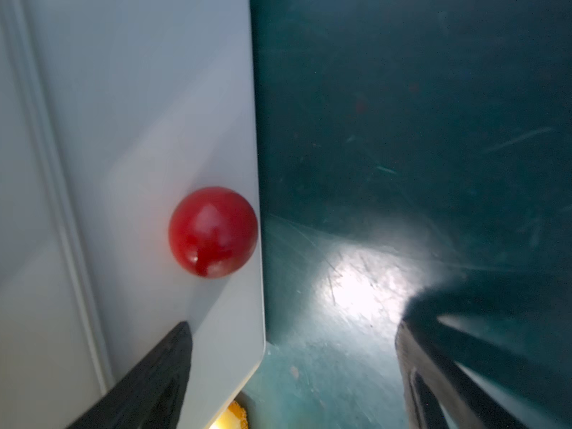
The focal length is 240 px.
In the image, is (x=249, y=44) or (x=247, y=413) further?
(x=247, y=413)

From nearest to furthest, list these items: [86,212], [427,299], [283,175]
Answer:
[86,212]
[427,299]
[283,175]

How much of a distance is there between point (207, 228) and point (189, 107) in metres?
0.040

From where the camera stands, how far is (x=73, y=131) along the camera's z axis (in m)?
0.061

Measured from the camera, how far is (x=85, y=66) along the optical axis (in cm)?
6.0

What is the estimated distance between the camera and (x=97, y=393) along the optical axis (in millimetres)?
77

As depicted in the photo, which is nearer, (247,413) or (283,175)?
(283,175)

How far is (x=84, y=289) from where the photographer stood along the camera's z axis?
6.9cm

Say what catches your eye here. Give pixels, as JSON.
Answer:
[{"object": "yellow scrap", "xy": [232, 415]}]

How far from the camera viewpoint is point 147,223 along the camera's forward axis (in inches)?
3.11

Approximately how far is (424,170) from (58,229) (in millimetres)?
107

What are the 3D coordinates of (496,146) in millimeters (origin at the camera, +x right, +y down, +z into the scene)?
(60, -18, 67)

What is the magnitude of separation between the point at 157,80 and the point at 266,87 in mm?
47

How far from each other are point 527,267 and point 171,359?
0.375ft

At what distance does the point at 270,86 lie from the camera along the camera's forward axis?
10.4cm

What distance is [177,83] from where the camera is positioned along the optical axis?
77 mm

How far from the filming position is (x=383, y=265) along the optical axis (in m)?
0.095

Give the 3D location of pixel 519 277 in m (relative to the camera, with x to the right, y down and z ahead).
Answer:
(0.069, 0.017, 0.072)
